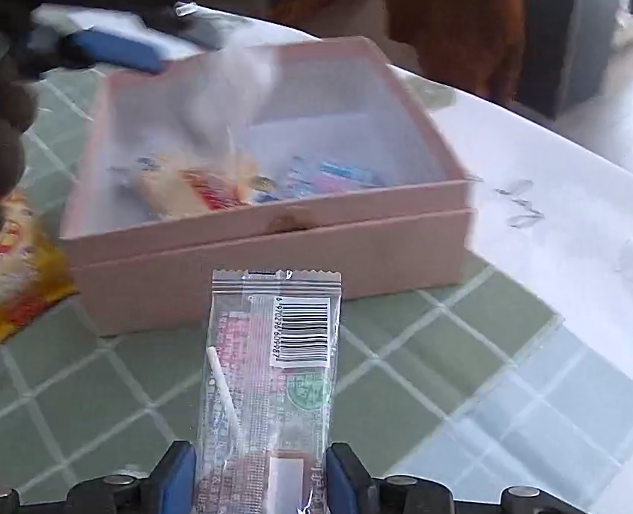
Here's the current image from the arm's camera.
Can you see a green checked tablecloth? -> Yes.
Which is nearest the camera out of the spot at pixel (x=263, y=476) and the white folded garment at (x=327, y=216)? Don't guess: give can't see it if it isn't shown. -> can't see it
